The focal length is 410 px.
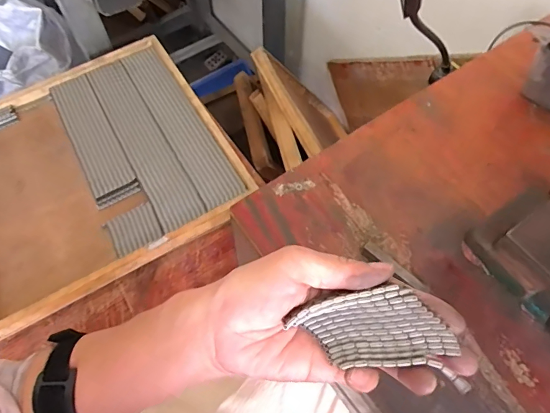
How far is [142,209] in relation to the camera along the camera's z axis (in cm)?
59.1

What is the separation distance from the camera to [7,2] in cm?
97.9

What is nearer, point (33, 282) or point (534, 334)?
point (534, 334)

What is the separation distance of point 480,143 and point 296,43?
0.749m

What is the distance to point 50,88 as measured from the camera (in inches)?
27.98

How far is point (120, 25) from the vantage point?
1288mm

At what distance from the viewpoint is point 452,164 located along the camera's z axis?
43.5 centimetres

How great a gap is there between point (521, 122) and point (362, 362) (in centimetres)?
36.4

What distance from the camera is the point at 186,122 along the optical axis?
0.672 metres

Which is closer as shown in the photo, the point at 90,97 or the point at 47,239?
the point at 47,239

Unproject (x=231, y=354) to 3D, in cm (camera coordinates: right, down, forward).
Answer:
(-2.5, 8.5, 23.6)

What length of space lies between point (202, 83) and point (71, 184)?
71.6cm

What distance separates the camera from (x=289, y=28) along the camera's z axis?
3.421 ft

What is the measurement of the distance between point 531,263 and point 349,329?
0.447ft

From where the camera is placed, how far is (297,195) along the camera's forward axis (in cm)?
41.5

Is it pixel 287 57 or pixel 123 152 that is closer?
pixel 123 152

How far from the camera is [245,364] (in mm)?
237

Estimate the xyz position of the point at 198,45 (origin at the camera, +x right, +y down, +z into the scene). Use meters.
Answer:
(-0.260, -0.545, 1.393)

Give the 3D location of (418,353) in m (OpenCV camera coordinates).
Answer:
(0.074, 0.076, 0.220)

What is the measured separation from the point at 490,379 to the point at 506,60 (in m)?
0.361

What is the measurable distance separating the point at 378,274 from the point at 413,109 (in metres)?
0.299

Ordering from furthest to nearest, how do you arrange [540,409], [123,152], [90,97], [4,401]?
[90,97]
[123,152]
[540,409]
[4,401]

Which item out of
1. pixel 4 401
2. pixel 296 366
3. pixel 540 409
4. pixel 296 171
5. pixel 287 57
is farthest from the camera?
pixel 287 57
